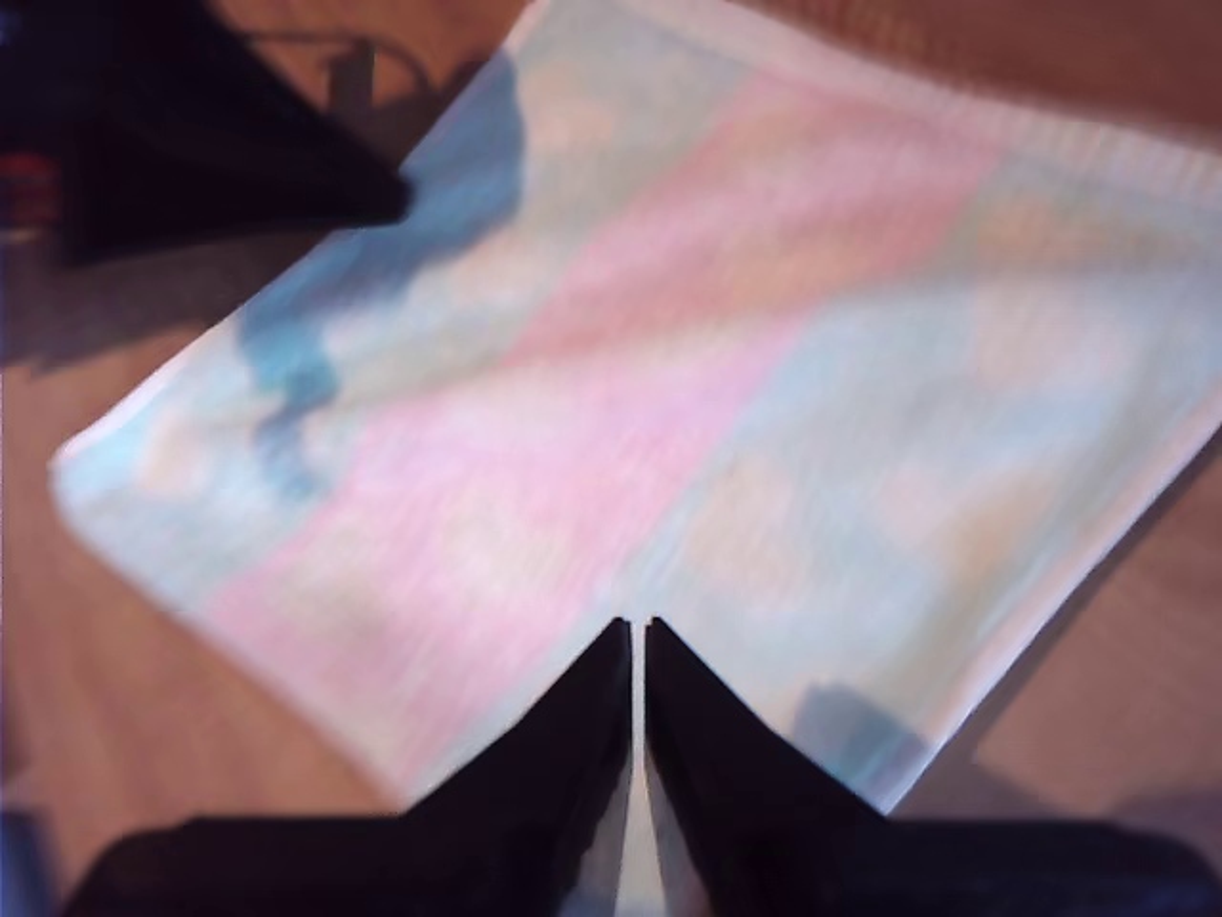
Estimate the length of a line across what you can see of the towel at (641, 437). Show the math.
Physical span ~ 23.6 cm
Edge pixels: (361, 762), (942, 88)
Apparent span = sqrt((942 - 361)**2 + (762 - 88)**2) = 890 px
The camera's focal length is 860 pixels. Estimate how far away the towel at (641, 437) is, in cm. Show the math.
Depth = focal length * physical span / apparent span = 860 * 23.6 / 890 = 22.8 cm
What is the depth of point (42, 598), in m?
0.261
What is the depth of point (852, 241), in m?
0.230
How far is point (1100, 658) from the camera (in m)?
0.178
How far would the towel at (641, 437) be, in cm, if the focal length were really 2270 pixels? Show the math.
Depth = focal length * physical span / apparent span = 2270 * 23.6 / 890 = 60.2 cm
